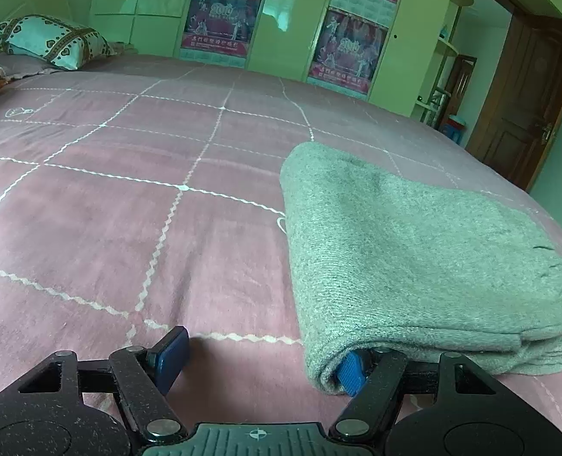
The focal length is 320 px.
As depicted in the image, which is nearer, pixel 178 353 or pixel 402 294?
pixel 178 353

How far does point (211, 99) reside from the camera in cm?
58.0

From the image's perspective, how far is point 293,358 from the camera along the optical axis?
6.16 inches

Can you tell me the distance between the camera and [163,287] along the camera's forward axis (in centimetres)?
17.3

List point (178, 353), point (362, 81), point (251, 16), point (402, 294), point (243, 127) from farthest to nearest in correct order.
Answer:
point (362, 81), point (251, 16), point (243, 127), point (402, 294), point (178, 353)

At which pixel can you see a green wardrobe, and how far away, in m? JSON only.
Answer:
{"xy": [301, 24], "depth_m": 1.613}

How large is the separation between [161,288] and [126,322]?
3.2 cm

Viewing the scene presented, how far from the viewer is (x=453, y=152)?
954 mm

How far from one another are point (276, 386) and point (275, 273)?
0.278ft

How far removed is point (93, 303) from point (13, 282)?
5.5 centimetres

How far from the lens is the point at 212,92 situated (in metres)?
0.641

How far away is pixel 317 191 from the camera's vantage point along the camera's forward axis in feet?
0.709

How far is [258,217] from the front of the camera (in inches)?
10.45

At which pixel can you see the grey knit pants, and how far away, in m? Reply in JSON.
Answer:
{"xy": [408, 253], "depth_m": 0.197}

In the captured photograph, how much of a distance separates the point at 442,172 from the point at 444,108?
18.244 feet

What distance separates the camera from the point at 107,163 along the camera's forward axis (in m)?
0.280

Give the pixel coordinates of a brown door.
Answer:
(525,102)

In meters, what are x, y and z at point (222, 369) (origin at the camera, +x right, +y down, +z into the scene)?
(-0.027, 0.066, 0.139)

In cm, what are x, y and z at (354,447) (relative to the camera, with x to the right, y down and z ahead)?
(1.6, 4.4, 5.4)

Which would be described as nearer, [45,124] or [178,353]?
[178,353]

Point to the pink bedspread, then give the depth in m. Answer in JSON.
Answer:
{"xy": [85, 217], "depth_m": 0.202}
